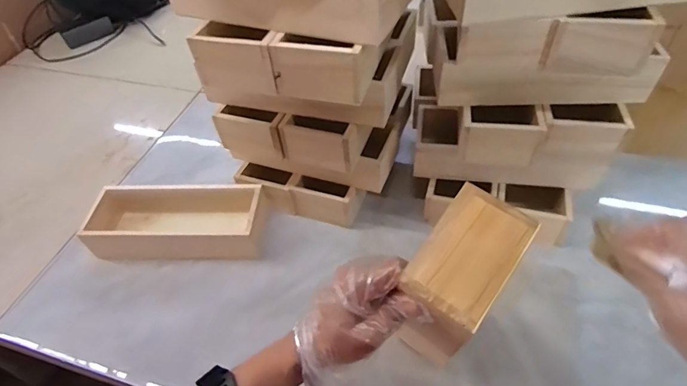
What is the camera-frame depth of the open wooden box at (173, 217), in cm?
67.5
